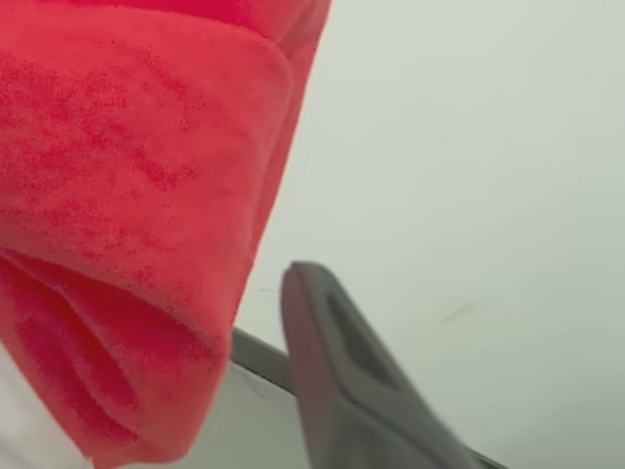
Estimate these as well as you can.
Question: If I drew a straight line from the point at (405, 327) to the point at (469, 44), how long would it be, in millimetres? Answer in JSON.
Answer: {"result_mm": 290}

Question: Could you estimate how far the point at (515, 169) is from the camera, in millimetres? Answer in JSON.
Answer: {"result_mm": 782}

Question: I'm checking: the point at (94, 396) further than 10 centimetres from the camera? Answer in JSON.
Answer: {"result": true}

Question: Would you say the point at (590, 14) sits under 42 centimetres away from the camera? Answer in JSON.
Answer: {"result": false}

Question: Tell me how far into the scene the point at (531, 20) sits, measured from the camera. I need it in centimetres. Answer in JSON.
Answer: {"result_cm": 73.7}

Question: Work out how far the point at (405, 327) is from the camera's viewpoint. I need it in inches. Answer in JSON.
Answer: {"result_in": 34.0}

